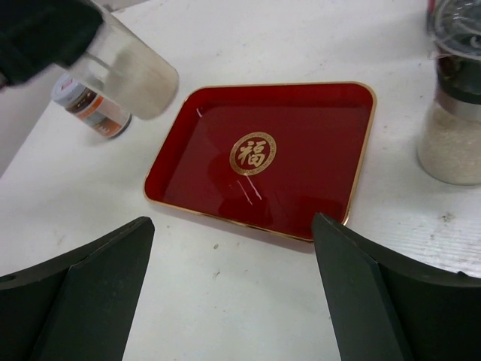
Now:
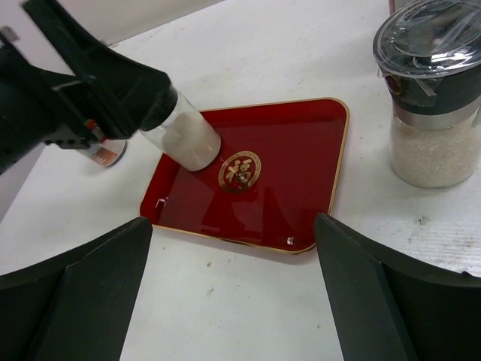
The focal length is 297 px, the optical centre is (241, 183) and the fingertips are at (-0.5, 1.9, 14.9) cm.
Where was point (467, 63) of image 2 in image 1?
out of view
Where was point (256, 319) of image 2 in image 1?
[264, 306]
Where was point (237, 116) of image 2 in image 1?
[252, 94]
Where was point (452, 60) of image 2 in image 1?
out of view
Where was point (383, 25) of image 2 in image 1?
[443, 1]
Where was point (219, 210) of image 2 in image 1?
[228, 191]
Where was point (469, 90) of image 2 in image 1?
out of view
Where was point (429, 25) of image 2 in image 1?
out of view
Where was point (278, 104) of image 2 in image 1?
[297, 85]
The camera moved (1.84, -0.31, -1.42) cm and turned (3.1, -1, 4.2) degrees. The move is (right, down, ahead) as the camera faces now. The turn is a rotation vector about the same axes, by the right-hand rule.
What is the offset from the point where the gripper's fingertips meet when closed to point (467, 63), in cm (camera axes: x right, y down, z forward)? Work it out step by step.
Same point in image 1: out of view, so can't triangulate
Depth by eye: about 13.9 cm
Right of the camera = (x - centre x) * depth / focal length = (467 - 241) * 13.9 / 297 = 10.6 cm
Down from the camera = (y - centre y) * depth / focal length = (63 - 183) * 13.9 / 297 = -5.6 cm
From the fingertips = (right, down, depth) - fingertips = (10.6, -5.6, 13.9) - (-0.5, 1.9, 14.9) = (11.1, -7.5, -1.0) cm
Would closing now pinch that exact spot? no
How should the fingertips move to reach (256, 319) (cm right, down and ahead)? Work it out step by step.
Same point in image 1: (264, 306)
Lens distortion: small
With the camera's turn undone = (264, 306) rotated by (-3.1, 1, -4.2) degrees = (280, 323)
Disparity in x = 280 - 256 = 24 px
Pixels from centre = 280 - 241 = 39 px
Depth = (focal length * move right - pixels from centre * move ahead) / disparity = (297 * 1.84 - 39 * (-1.42)) / 24 = (546.48 - (-55.38)) / 24 = 601.86 / 24 = 25.1 cm
Right of the camera: about 1.3 cm
Down from the camera: about 11.6 cm
From the fingertips = (right, down, depth) - fingertips = (1.3, 11.6, 25.1) - (-0.5, 1.9, 14.9) = (1.8, 9.7, 10.2) cm
Would closing now pinch that exact spot? no
